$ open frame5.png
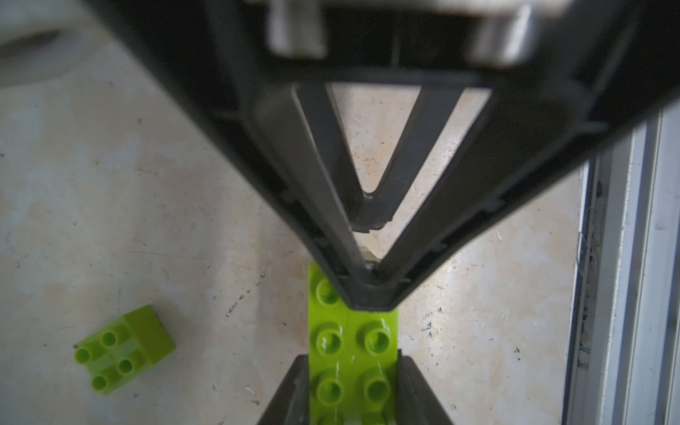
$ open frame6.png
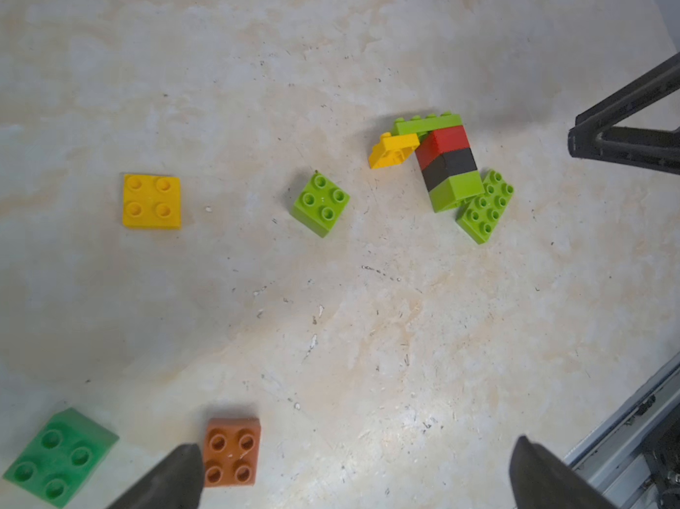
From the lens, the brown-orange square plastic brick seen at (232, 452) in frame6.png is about 191 mm away.
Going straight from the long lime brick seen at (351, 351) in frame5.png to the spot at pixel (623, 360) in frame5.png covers 203 mm.
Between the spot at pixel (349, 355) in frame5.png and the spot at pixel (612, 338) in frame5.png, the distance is 195 mm.
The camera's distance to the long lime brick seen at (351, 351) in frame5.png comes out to 75 mm.
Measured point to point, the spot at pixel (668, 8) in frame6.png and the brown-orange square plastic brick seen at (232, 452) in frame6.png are 748 mm apart.
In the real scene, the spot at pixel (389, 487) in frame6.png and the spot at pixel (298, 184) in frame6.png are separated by 221 mm, point to point.
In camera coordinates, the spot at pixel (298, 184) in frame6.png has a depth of 256 mm.
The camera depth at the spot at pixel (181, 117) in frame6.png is 240 mm.
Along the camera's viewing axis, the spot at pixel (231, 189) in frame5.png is 149 mm out.
